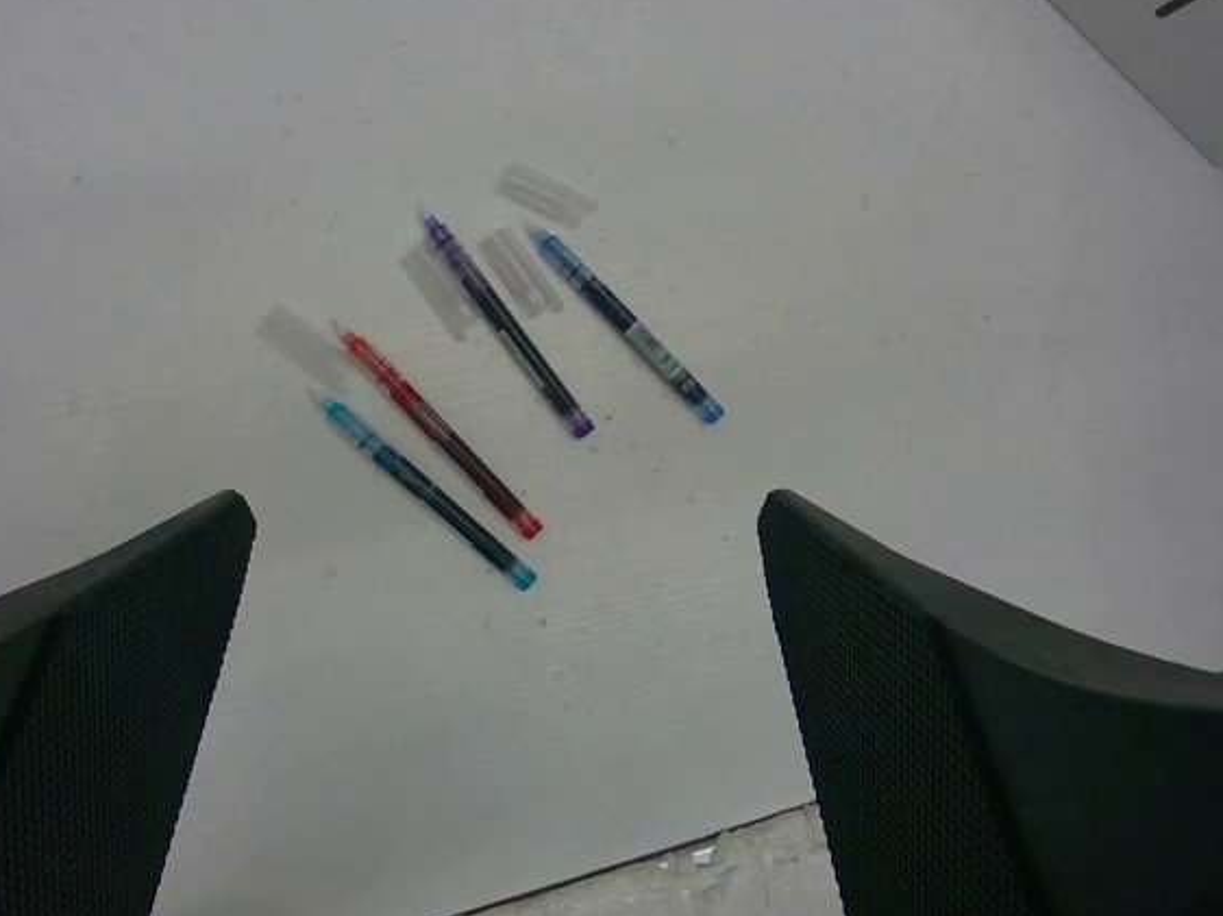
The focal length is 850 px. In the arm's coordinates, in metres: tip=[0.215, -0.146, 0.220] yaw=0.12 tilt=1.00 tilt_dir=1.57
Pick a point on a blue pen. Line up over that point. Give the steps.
Blue pen: pixel (405, 473)
Spot straight below the gripper: (421, 539)
Offset right in the image: about -0.008 m
Offset up in the image: about 0.027 m
Image right, in the arm's axes = (cos(yaw), sin(yaw)) = (cos(0.12), sin(0.12)) = (0.993, 0.120)
Image up, in the arm's axes = (-sin(yaw), cos(yaw)) = (-0.120, 0.993)
Move = offset right * image right + offset up * image up = -0.008 * (0.993, 0.120) + 0.027 * (-0.120, 0.993) = (-0.011, 0.026) m
Target = tip + move = (0.215, -0.146) + (-0.011, 0.026) = (0.204, -0.120) m
Distance to move = sqrt((-0.011)^2 + 0.026^2) = 0.028 m
Lined up before the move (within 0.02 m)? 0.028 >= 0.02, so no
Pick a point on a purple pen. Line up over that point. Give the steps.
Purple pen: pixel (449, 249)
Spot straight below the gripper: (421, 539)
Offset right in the image: about 0.009 m
Offset up in the image: about 0.123 m
Image right, in the arm's axes = (cos(yaw), sin(yaw)) = (cos(0.12), sin(0.12)) = (0.993, 0.120)
Image up, in the arm's axes = (-sin(yaw), cos(yaw)) = (-0.120, 0.993)
Move = offset right * image right + offset up * image up = 0.009 * (0.993, 0.120) + 0.123 * (-0.120, 0.993) = (-0.006, 0.123) m
Target = tip + move = (0.215, -0.146) + (-0.006, 0.123) = (0.209, -0.023) m
Distance to move = sqrt((-0.006)^2 + 0.123^2) = 0.123 m
Lined up before the move (within 0.02 m)? 0.123 >= 0.02, so no
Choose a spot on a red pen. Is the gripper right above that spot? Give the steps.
Red pen: pixel (386, 375)
Spot straight below the gripper: (421, 539)
Offset right in the image: about -0.016 m
Offset up in the image: about 0.067 m
Image right, in the arm's axes = (cos(yaw), sin(yaw)) = (cos(0.12), sin(0.12)) = (0.993, 0.120)
Image up, in the arm's axes = (-sin(yaw), cos(yaw)) = (-0.120, 0.993)
Move = offset right * image right + offset up * image up = -0.016 * (0.993, 0.120) + 0.067 * (-0.120, 0.993) = (-0.024, 0.065) m
Target = tip + move = (0.215, -0.146) + (-0.024, 0.065) = (0.191, -0.081) m
Distance to move = sqrt((-0.024)^2 + 0.065^2) = 0.069 m
Lined up (within 0.02 m)? 0.069 >= 0.02, so no
